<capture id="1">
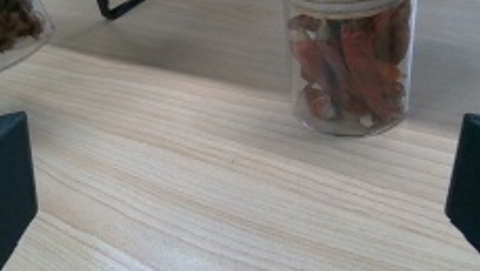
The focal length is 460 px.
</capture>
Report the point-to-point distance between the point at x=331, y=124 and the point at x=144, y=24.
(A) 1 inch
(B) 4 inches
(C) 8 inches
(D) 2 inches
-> C
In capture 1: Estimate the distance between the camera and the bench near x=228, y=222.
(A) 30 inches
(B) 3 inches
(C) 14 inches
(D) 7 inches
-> D
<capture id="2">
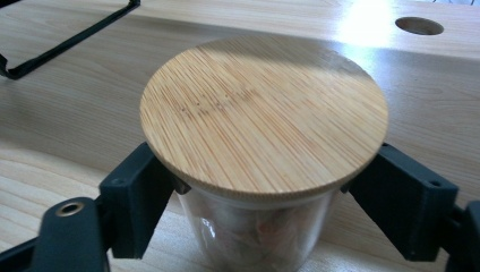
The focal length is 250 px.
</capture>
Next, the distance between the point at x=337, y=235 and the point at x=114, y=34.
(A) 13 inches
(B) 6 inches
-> A
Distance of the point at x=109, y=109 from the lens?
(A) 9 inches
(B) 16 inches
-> A
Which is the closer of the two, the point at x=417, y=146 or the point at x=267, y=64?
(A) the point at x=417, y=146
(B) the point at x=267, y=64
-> B
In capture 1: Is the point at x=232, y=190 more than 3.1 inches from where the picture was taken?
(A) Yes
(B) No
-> A
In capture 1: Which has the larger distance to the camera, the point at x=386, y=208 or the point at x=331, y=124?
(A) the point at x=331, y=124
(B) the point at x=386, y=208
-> A
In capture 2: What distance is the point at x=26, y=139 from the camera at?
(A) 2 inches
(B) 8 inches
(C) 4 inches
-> B
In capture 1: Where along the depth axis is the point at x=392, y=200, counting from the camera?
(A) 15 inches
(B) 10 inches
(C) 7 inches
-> C
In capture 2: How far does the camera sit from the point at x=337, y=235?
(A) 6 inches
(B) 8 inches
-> A
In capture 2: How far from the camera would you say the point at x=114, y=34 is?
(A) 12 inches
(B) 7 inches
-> A
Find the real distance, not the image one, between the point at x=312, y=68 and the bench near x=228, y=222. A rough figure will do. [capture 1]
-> 3 inches
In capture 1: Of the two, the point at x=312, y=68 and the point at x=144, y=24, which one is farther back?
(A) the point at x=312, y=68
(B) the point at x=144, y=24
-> B
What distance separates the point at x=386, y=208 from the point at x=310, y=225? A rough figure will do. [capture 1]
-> 1 inch
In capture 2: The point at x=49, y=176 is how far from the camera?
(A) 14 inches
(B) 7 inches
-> B
